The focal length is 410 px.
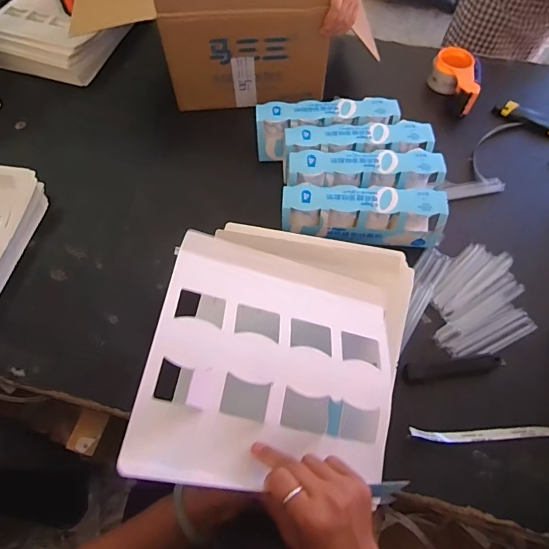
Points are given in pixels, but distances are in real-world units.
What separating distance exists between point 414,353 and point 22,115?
94.7 centimetres

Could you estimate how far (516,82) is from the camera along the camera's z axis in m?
0.91

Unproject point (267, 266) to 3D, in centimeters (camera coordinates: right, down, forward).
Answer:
(-0.9, -1.0, 51.5)

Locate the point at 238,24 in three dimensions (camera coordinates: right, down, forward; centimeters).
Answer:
(-6.6, -45.5, 75.2)

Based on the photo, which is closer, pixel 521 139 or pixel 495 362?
pixel 495 362

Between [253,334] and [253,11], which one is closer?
[253,334]

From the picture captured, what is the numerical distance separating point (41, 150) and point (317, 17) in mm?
620

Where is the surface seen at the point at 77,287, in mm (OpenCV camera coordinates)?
(-344, 22, 722)

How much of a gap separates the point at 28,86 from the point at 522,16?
134.9 cm

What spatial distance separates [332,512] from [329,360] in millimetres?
164

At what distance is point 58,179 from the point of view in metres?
0.84

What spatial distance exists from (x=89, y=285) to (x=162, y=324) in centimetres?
37.6

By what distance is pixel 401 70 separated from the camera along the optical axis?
38.30 inches

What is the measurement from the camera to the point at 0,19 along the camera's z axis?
3.161 ft

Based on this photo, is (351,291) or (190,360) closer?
(190,360)

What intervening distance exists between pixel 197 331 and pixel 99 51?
2.759 feet

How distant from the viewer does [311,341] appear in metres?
0.47

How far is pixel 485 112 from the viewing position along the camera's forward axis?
2.914ft

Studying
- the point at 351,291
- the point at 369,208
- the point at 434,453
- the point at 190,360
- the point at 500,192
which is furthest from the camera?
the point at 500,192

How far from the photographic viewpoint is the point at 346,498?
1.122ft

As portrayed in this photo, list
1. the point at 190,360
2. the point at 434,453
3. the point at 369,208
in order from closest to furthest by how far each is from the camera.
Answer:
the point at 190,360, the point at 434,453, the point at 369,208

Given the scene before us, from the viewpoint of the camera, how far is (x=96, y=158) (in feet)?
2.81

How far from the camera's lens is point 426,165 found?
71.1cm
